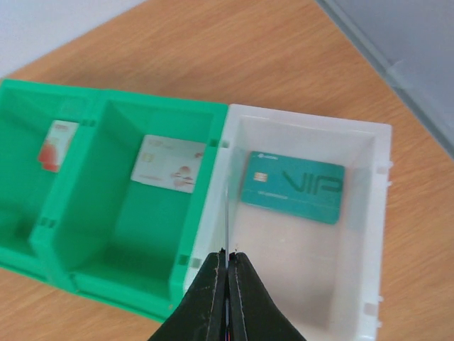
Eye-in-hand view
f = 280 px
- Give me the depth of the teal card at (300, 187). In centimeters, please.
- About 26 centimeters from the camera.
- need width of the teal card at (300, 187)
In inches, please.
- I'd say 2 inches.
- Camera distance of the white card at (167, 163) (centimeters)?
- About 30 centimeters from the camera.
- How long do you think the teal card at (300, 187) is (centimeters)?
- Estimated 9 centimeters.
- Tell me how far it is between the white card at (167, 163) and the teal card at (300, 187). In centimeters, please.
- Straight line: 14 centimeters.
